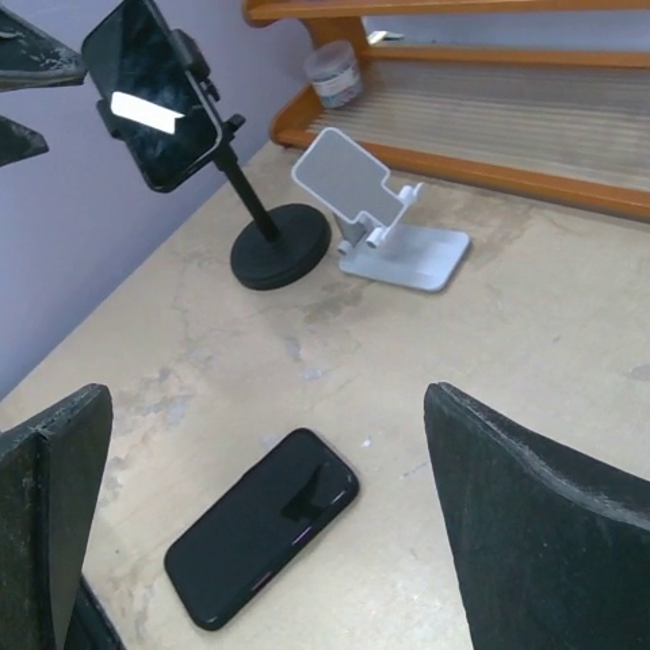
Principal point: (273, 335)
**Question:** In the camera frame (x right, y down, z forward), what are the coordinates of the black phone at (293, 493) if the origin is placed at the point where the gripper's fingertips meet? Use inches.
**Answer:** [0.6, 3.9, 10.9]

